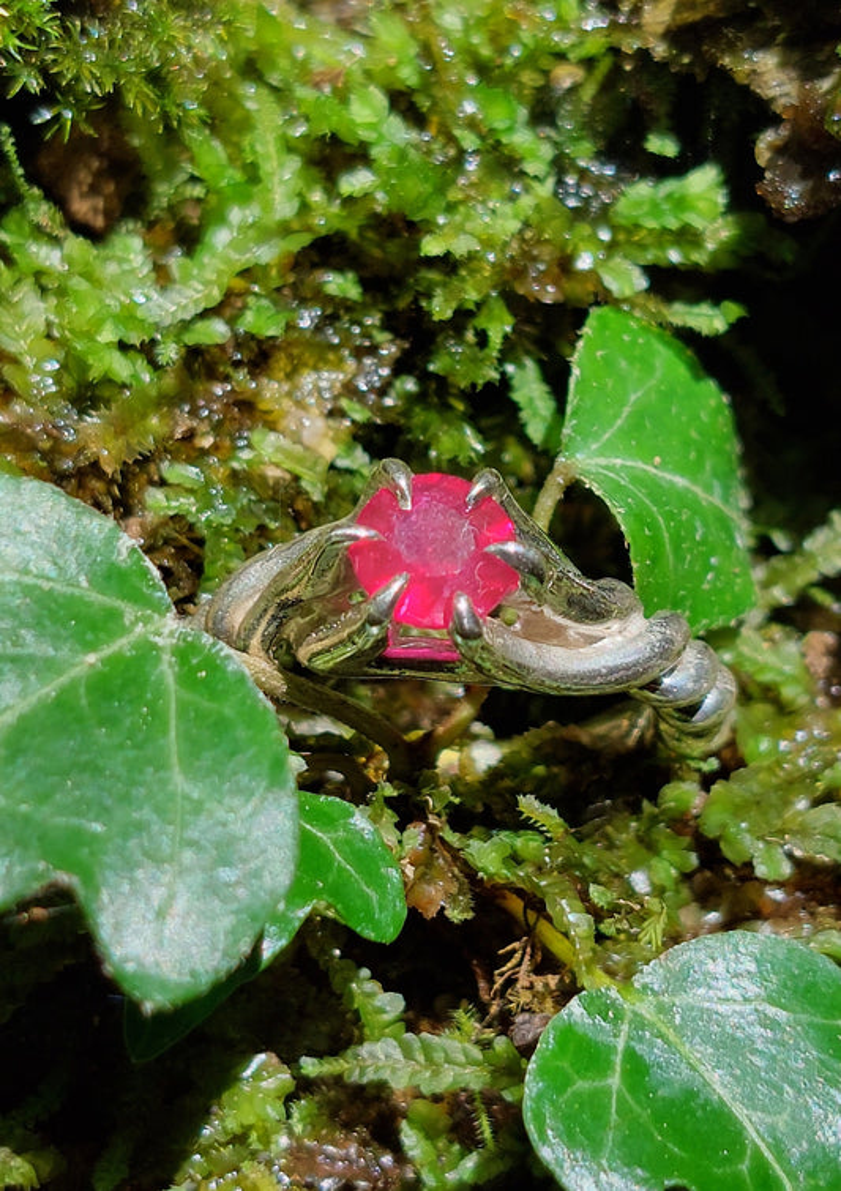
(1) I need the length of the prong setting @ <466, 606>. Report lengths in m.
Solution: Maybe 0.020m.
